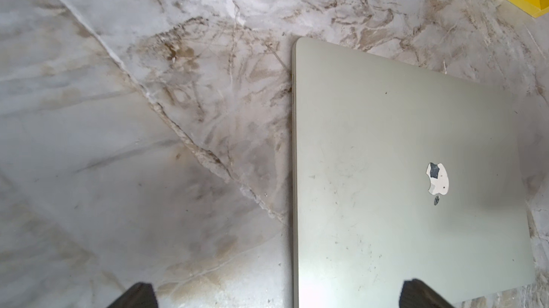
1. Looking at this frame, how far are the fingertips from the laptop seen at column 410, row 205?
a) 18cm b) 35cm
a
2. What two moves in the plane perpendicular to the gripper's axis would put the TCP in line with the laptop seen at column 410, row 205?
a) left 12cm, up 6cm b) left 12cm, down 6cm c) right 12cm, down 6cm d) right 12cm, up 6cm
c
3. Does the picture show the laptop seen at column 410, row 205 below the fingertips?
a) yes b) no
b
